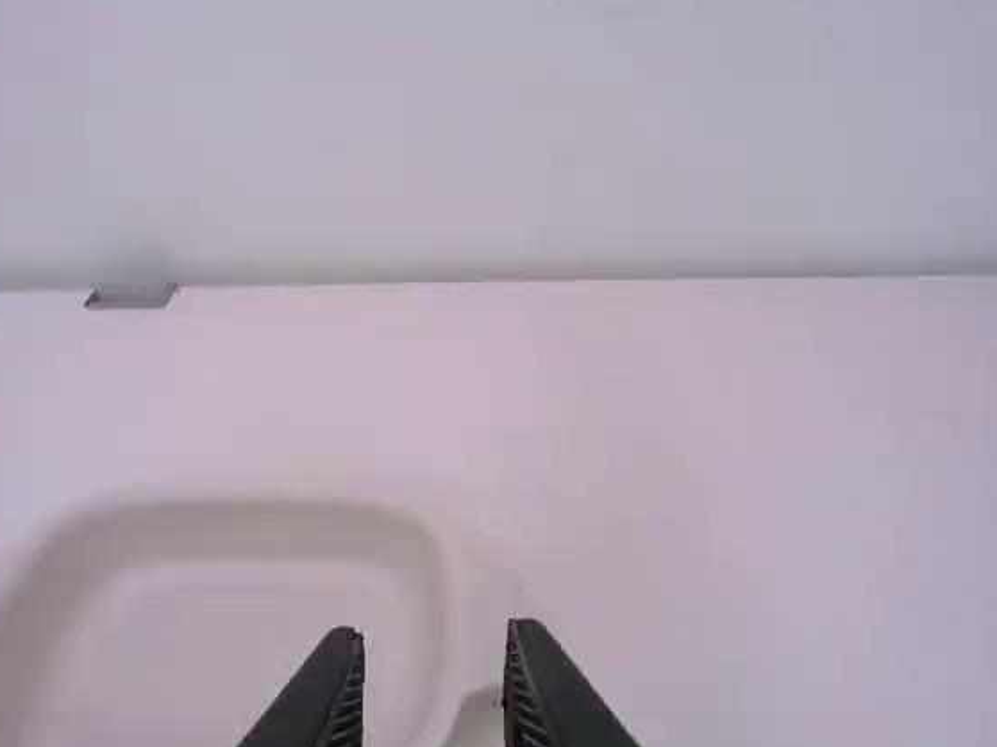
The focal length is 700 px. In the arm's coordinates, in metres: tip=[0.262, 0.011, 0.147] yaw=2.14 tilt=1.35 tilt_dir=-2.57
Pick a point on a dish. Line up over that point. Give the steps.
Dish: at (163, 647)
Where the gripper would land: below the image
Offset right in the image ≈ -0.122 m
Offset up in the image ≈ 0.117 m
Image right, in the arm's axes = (cos(yaw), sin(yaw)) = (cos(2.14), sin(2.14)) = (-0.539, 0.842)
Image up, in the arm's axes = (-sin(yaw), cos(yaw)) = (-0.842, -0.539)
Move = offset right × image right + offset up × image up = -0.122 × (-0.539, 0.842) + 0.117 × (-0.842, -0.539) = (-0.033, -0.166) m
New position = tip + move = (0.262, 0.011) + (-0.033, -0.166) = (0.229, -0.155) m
Distance to move = √((-0.033)² + (-0.166)²) = 0.169 m
Lined up before moving (within 0.02 m)? 0.169 ≥ 0.02, so no
